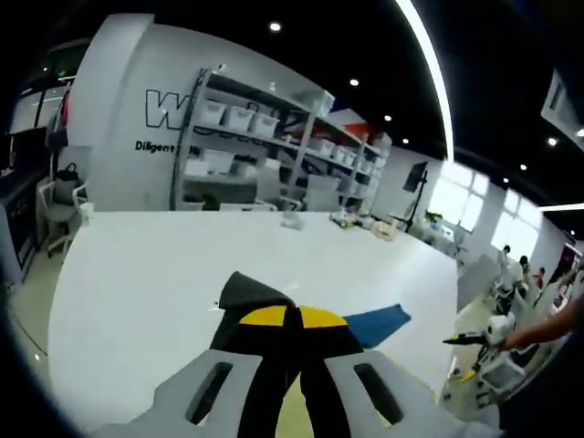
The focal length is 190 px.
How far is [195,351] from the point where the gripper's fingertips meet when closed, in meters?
0.314

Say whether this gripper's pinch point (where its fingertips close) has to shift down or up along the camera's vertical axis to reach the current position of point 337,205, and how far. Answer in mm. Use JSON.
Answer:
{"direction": "up", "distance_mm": 178}

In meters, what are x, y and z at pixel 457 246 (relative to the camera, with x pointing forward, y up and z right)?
(4.046, -0.800, 4.600)

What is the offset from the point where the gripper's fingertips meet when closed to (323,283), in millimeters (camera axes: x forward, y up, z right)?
(511, -171, 97)

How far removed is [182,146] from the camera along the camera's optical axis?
191.1 centimetres

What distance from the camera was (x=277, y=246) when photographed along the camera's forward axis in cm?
79.8

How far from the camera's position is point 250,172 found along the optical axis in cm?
225.7

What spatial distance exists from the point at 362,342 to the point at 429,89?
3688 millimetres

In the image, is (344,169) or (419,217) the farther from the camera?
(344,169)

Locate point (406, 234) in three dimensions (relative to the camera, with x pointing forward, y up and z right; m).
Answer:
(1.728, -0.155, 1.116)

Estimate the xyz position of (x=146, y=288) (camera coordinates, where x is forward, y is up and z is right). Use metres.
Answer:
(0.352, -0.174, -0.371)

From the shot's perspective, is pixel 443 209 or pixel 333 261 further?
pixel 443 209

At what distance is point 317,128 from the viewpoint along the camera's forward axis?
3275 mm

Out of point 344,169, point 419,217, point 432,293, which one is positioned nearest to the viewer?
point 432,293

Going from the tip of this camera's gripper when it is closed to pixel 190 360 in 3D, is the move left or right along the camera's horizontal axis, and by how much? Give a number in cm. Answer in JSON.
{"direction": "left", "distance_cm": 19.2}

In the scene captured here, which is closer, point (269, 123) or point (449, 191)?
point (269, 123)

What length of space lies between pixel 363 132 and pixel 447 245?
11.027ft

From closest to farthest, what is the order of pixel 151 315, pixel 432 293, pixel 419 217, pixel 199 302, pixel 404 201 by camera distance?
pixel 151 315 < pixel 199 302 < pixel 432 293 < pixel 419 217 < pixel 404 201

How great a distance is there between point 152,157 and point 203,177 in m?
0.822

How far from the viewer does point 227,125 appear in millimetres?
1803

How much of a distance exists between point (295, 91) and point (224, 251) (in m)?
3.057

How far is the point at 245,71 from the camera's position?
2.042m

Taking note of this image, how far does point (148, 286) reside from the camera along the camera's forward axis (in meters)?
0.361

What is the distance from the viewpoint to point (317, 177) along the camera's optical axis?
2681 mm

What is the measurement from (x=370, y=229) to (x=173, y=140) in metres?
2.355

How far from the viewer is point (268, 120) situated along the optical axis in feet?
6.697

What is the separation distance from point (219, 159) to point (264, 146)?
0.954 meters
